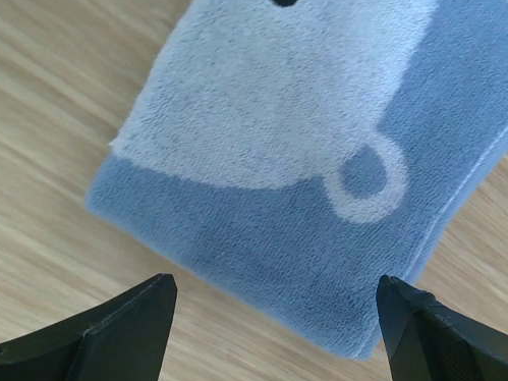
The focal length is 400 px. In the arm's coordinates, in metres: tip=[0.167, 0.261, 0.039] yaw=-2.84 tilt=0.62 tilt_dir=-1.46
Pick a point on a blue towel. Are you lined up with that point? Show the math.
Blue towel: at (298, 150)
Spot straight below the gripper: (270, 276)
Gap right in the image ≈ 0.010 m
Gap up in the image ≈ 0.050 m
Image right, in the arm's axes = (cos(yaw), sin(yaw)) = (cos(-2.84), sin(-2.84)) = (-0.955, -0.297)
Image up, in the arm's axes = (-sin(yaw), cos(yaw)) = (0.297, -0.955)
Move = gap right × image right + gap up × image up = 0.010 × (-0.955, -0.297) + 0.050 × (0.297, -0.955) = (0.005, -0.051) m
Target = tip + move = (0.167, 0.261) + (0.005, -0.051) = (0.172, 0.210) m
Distance to move = √(0.005² + (-0.051)²) = 0.051 m
Lined up (within 0.02 m)? 0.051 ≥ 0.02, so no
